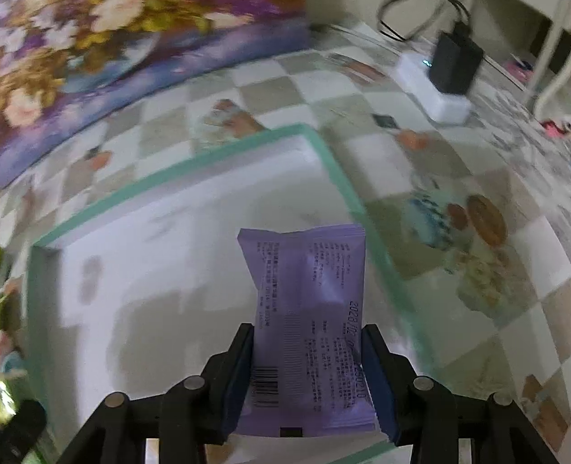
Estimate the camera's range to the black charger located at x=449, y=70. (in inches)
Roughly 8.3 inches.

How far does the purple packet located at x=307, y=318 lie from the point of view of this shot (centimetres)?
About 11.3 centimetres from the camera.

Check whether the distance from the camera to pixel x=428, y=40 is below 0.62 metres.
Yes

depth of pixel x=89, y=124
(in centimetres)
About 31.9 centimetres.

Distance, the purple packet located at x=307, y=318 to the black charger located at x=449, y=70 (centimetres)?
Roughly 27.3 centimetres in a straight line.

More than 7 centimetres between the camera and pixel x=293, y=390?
Yes

